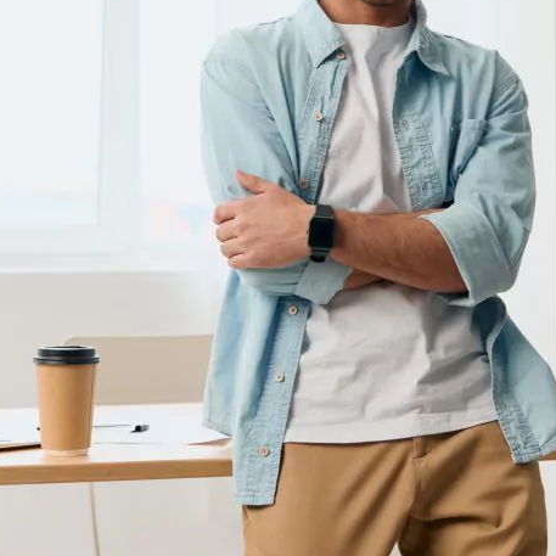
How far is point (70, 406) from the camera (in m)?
1.78
